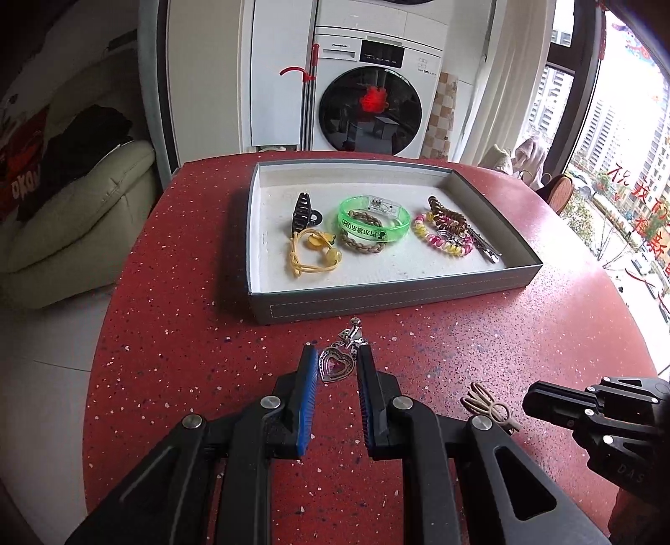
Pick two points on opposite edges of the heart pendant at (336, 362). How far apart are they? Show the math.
Physical size ≈ 3.2 cm
Opposite edges: (321, 379), (362, 334)
Size in pixels = √((362 - 321)² + (379 - 334)²) = 61 px
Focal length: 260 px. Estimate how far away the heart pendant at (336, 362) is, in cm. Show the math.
Distance = focal length × physical size / size in pixels = 260 × 3.2 / 61 = 13.6 cm
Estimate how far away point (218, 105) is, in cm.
64.5
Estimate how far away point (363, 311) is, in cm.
19.4
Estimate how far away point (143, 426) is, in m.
0.120
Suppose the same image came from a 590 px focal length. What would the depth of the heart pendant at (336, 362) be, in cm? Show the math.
Distance = focal length × physical size / size in pixels = 590 × 3.2 / 61 = 31.0 cm
